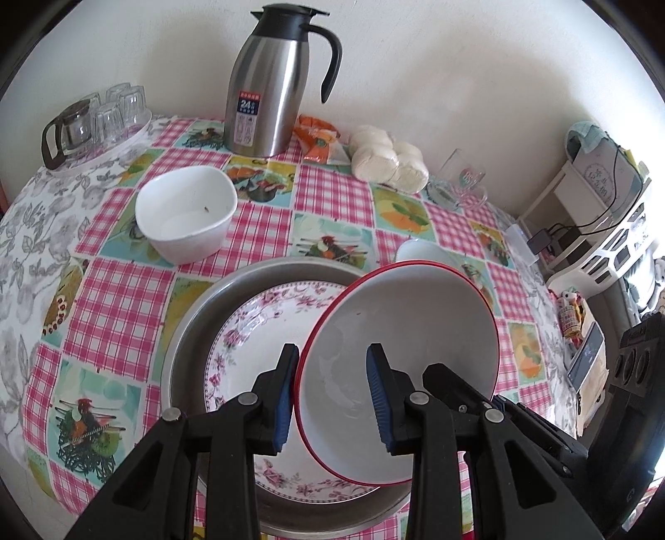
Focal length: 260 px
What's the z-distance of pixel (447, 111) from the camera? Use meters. About 0.441 m.
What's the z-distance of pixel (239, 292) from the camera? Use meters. About 0.194 m.
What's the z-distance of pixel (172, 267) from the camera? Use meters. About 0.244 m.
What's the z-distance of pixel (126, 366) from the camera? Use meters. About 0.176 m.
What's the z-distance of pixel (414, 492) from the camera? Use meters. About 0.046 m.
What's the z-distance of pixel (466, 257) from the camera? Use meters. About 0.415 m.
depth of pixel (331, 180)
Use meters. About 0.399 m.
